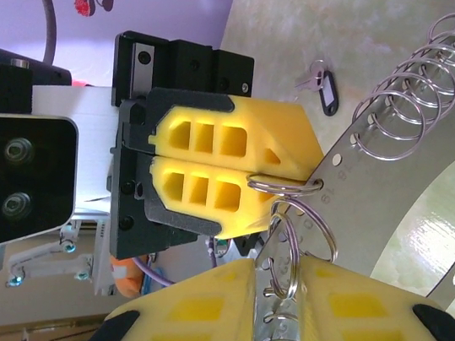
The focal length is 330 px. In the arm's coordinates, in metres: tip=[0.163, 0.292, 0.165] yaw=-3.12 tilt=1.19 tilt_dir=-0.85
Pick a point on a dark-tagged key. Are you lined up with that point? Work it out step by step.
Dark-tagged key: pixel (327, 94)
Where the gripper would land if lowered vertically: (277, 272)
Error right in the picture: about -0.128 m (measured parallel to the ground, though from here the point appears right of the landing spot)
Error up in the picture: about 0.156 m
Picture right, in the arm's axes = (cos(yaw), sin(yaw)) = (cos(-3.12), sin(-3.12)) = (-1.000, -0.022)
Picture up, in the arm's axes = (-sin(yaw), cos(yaw)) = (0.022, -1.000)
Move = error right * picture right + error up * picture up = -0.128 * (-1.000, -0.022) + 0.156 * (0.022, -1.000) = (0.131, -0.153) m
Goal = tip + move = (0.163, 0.292) + (0.131, -0.153) = (0.294, 0.139) m
Distance to move = sqrt(0.131^2 + (-0.153)^2) = 0.201 m
Lined up (within 0.02 m)? 0.201 >= 0.02, so no
